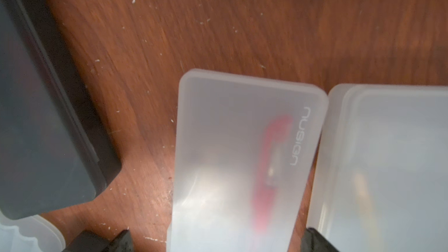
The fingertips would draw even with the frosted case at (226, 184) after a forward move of 3cm.
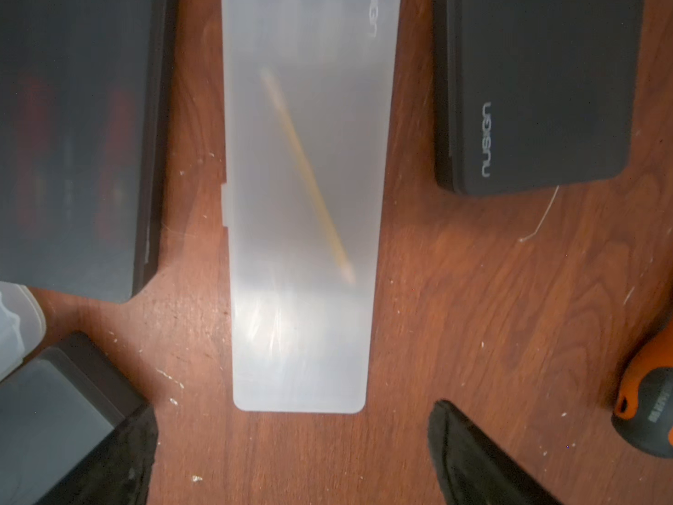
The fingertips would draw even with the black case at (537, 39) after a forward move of 8cm.
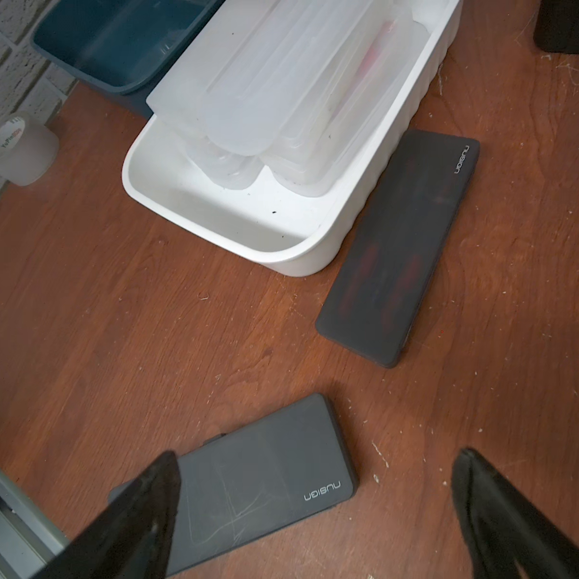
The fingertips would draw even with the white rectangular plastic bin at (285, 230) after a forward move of 25cm.
